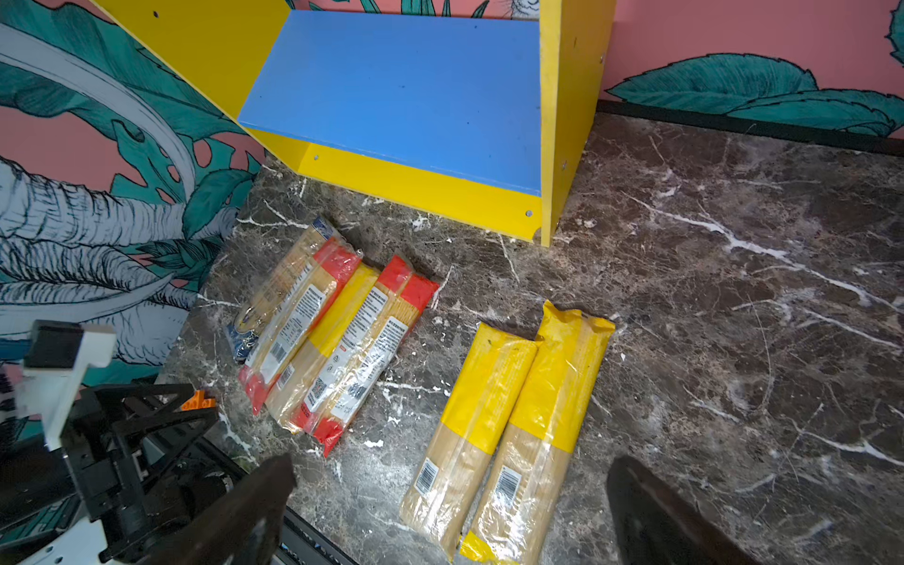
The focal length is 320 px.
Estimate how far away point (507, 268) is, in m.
0.476
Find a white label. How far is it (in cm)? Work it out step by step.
Location: (391, 336)
Endpoints: (339, 418), (400, 321)
Size in the image = sqrt((400 - 339)^2 + (418 - 321)^2) = 115 px
Actual size: about 15.9 cm
Distance = focal length * actual size / size in the image = 320 * 15.9 / 115 = 44.2 cm
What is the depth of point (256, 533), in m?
0.080
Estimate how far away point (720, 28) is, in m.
0.375
